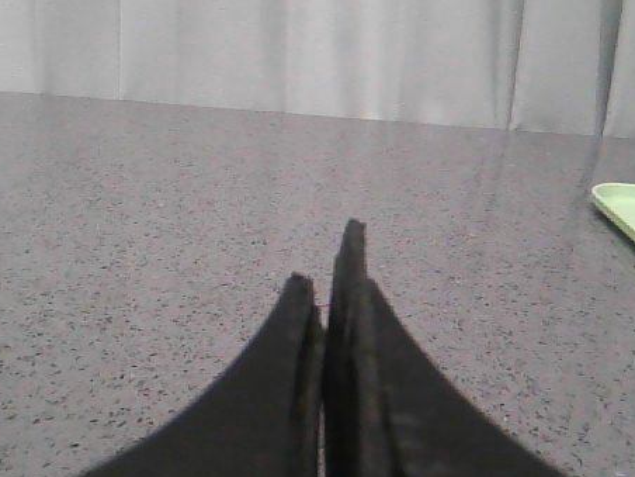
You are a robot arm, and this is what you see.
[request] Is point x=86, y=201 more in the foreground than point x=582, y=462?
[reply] no
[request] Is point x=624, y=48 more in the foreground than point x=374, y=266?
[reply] no
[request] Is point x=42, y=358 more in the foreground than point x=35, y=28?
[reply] yes
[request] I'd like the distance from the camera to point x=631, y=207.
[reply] approx. 53.4 cm
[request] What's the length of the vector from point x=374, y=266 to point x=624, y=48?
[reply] approx. 50.7 cm
